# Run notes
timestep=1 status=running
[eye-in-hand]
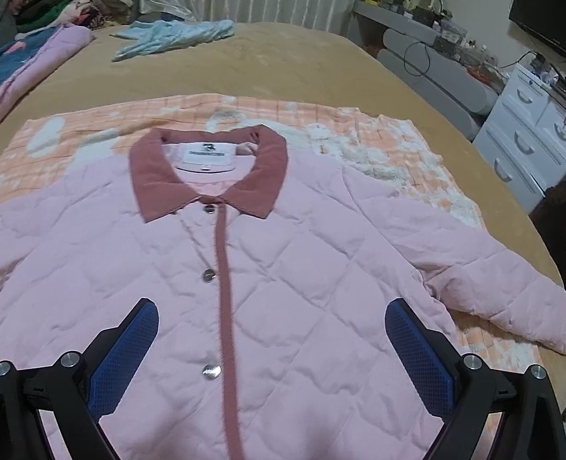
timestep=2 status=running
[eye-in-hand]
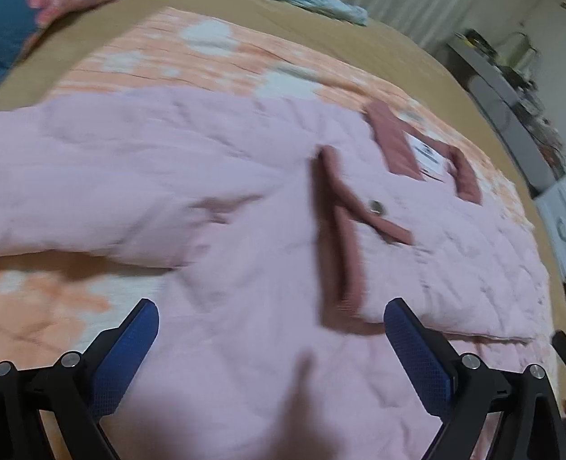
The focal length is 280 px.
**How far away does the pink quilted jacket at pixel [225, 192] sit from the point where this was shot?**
The camera is 17.9cm from the pink quilted jacket at pixel [225, 192].

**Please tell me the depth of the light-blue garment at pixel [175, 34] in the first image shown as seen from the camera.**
Maybe 77.6cm.

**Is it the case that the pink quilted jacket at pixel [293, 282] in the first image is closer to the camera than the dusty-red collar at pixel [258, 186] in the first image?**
Yes

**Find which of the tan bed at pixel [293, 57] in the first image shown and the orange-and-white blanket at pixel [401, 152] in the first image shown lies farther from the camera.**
The tan bed is deeper.

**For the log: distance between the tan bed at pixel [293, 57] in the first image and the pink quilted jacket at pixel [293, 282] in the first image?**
It's about 86.2cm.

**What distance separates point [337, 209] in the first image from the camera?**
36.2cm.

